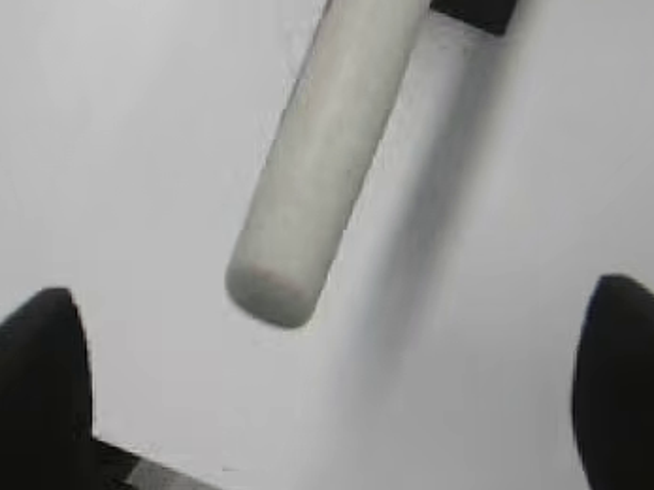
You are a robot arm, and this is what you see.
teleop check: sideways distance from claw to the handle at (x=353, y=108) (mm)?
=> right 4
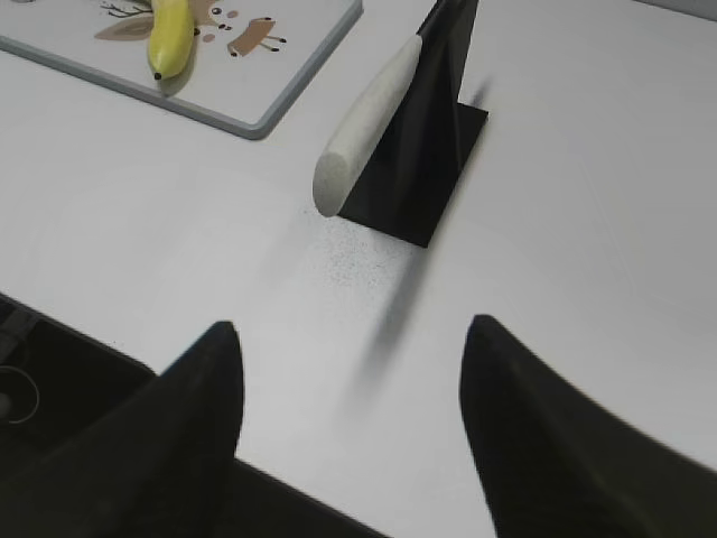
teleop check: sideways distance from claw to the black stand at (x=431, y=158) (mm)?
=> right 65
